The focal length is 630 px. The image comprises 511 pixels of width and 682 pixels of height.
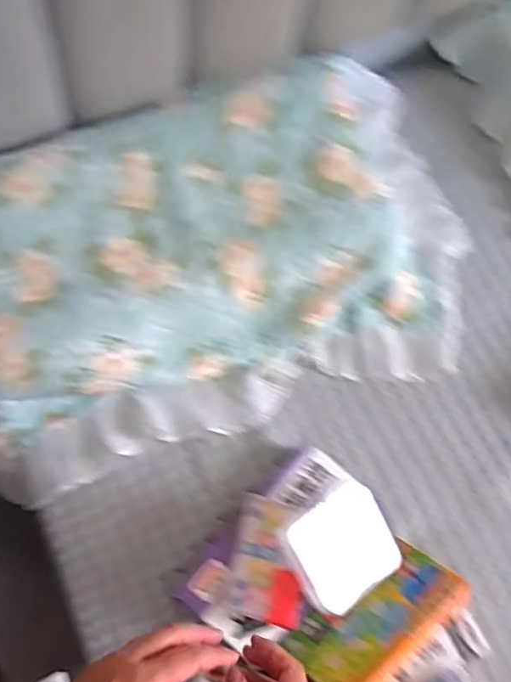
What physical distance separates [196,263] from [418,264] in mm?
325

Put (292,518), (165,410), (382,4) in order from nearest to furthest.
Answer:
(292,518), (165,410), (382,4)

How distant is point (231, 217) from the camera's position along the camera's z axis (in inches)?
32.74

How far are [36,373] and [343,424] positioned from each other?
39.6cm

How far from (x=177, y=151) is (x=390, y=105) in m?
0.328

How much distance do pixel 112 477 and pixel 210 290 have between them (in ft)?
0.855

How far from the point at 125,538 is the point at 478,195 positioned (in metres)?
0.683

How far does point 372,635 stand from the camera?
2.190ft

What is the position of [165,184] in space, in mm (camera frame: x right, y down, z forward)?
(-120, -192, 852)

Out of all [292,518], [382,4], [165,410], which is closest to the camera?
[292,518]

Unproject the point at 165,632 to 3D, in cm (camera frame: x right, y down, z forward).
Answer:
(-6.6, 21.5, 43.3)

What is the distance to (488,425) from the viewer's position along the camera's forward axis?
0.864 m

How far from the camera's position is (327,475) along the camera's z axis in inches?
30.31

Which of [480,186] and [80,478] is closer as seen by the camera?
[80,478]

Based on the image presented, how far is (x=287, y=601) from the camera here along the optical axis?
0.671m

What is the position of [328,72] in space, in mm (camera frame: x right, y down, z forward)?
(87, -341, 932)

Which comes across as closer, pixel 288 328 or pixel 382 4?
pixel 288 328

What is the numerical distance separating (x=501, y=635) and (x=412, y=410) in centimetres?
29.6

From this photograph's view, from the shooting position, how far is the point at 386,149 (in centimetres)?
99.4

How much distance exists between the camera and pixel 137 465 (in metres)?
0.773

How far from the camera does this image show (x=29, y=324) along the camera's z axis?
72.7cm

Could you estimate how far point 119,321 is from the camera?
2.474 ft

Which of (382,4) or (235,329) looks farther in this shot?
(382,4)
